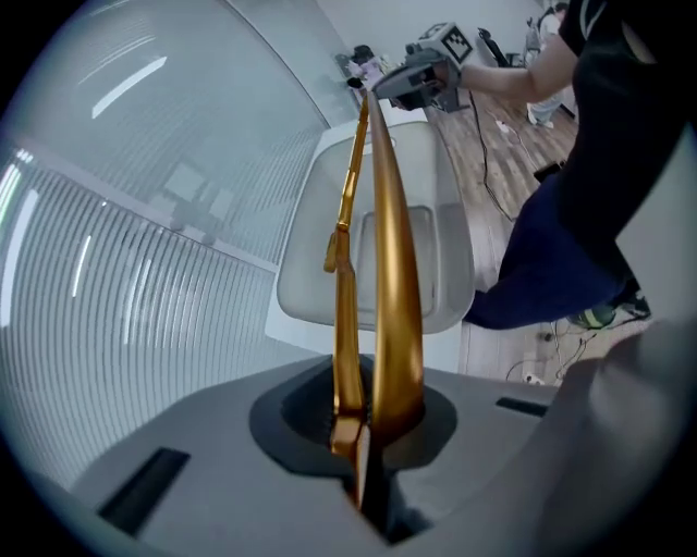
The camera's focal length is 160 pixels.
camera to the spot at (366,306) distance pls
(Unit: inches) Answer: 16.8
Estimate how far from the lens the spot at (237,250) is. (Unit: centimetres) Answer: 48.0
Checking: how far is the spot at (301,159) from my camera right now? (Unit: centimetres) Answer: 71.5
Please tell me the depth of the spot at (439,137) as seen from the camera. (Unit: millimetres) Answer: 210
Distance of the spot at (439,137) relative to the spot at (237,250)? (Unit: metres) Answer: 0.604
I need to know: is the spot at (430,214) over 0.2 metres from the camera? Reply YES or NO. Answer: YES
